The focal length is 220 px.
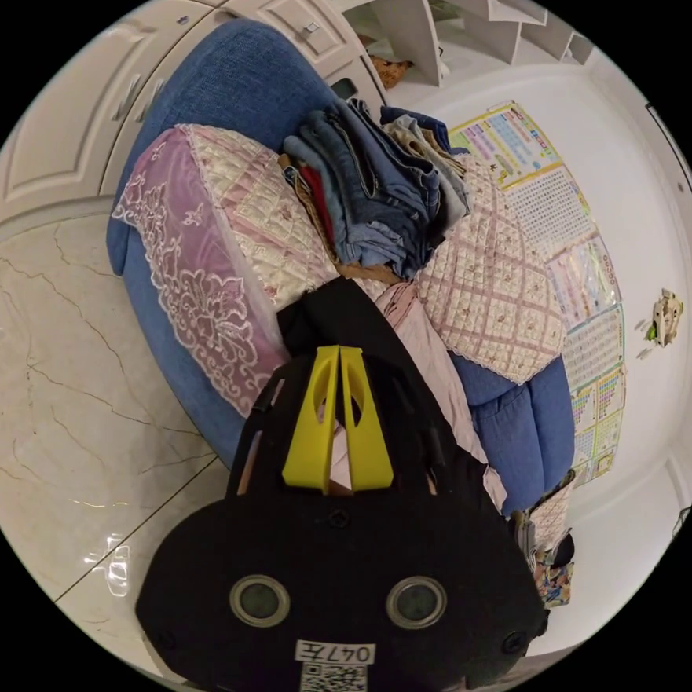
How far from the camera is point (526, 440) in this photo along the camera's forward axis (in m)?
2.145

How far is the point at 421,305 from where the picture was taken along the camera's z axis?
6.787 ft

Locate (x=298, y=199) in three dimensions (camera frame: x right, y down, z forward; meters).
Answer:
(-0.272, -0.839, 1.090)

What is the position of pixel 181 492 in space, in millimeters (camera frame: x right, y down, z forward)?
(-1314, 1161, 1234)

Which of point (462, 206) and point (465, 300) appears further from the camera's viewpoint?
point (465, 300)

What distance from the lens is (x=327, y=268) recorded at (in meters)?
1.036

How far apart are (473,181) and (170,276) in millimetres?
2804

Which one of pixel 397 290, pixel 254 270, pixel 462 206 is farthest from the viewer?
pixel 397 290

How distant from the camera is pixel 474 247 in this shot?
190.0 cm

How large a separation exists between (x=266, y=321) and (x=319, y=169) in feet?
3.097

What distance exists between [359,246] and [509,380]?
222.6 centimetres

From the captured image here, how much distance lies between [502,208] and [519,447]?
2.895 m

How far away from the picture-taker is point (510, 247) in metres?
1.830

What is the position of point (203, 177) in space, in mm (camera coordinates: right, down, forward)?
(-585, -697, 637)

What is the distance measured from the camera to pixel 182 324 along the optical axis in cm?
74.1

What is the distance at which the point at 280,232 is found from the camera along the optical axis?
0.844 metres

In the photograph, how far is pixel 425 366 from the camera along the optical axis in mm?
1529

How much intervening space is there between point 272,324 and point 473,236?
7.317ft

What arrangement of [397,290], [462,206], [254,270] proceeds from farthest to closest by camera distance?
1. [397,290]
2. [462,206]
3. [254,270]

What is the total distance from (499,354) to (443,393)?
0.939m

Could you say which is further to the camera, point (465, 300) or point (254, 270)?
point (465, 300)

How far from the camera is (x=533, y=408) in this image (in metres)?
2.161
